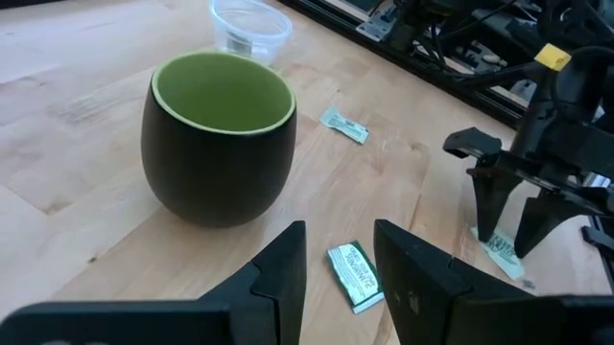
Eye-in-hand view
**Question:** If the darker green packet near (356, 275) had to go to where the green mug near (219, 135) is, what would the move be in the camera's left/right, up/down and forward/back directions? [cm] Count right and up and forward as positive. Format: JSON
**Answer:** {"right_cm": -8.5, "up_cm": 10.1, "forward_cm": -8.6}

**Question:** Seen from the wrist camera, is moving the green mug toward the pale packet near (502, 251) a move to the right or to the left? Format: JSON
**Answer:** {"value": "right"}

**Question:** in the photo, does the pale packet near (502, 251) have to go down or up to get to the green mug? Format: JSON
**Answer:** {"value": "up"}

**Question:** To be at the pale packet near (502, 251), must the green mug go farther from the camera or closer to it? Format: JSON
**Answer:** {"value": "farther"}

